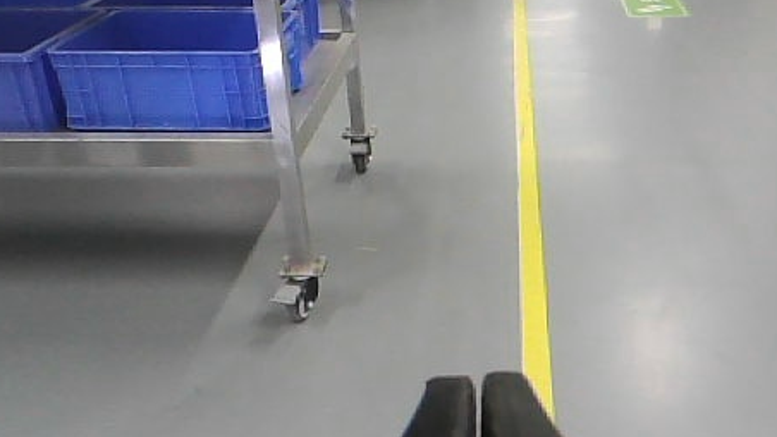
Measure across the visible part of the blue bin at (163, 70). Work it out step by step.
True size: about 40.4 cm
Opposite edges: (55, 70), (260, 70)
Size in the image = 260 - 55 = 205 px
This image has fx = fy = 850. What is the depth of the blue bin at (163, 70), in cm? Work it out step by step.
Depth = focal length * true size / size in the image = 850 * 40.4 / 205 = 167.5 cm
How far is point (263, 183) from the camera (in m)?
2.41
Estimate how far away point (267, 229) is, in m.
2.16
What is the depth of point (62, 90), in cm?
169.7
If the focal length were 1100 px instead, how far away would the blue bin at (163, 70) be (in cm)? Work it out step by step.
Depth = focal length * true size / size in the image = 1100 * 40.4 / 205 = 216.8 cm
